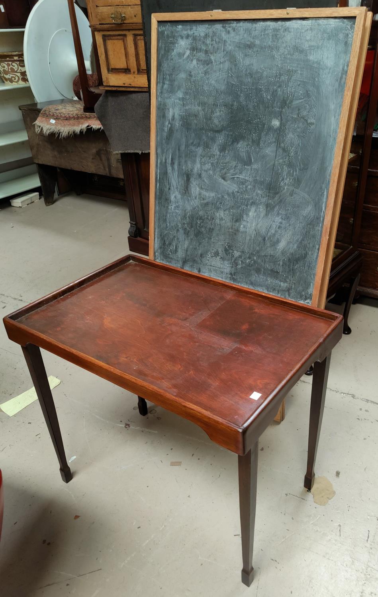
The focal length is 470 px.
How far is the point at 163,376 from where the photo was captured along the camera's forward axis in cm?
107

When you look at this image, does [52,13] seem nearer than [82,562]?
No

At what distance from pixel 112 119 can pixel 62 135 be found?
843 mm

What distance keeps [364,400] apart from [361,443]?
0.76ft

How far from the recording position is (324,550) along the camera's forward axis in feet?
4.34

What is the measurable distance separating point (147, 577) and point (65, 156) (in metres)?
3.06

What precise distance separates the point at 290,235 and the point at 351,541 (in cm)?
90

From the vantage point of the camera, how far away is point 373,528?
1371 mm

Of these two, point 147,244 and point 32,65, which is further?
point 32,65

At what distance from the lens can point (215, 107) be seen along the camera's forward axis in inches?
55.7

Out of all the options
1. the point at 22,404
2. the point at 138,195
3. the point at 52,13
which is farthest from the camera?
the point at 52,13

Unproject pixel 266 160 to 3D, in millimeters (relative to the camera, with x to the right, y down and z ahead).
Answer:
(225, -400, 1354)

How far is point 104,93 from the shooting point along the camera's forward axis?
2.66m

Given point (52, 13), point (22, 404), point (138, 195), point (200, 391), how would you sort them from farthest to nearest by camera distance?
point (52, 13), point (138, 195), point (22, 404), point (200, 391)

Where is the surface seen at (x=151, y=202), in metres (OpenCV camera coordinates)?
(-0.13, -0.33, 1.62)

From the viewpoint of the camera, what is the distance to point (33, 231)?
362 centimetres

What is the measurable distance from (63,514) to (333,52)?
5.10 ft

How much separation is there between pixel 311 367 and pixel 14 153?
11.4 feet

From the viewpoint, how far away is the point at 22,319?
132cm

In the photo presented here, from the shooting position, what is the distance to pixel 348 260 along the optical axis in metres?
2.07

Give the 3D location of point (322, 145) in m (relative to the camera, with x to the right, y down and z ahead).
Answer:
(0.36, -0.41, 1.25)

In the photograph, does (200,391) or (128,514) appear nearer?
(200,391)

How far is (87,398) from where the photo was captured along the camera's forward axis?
77.4 inches
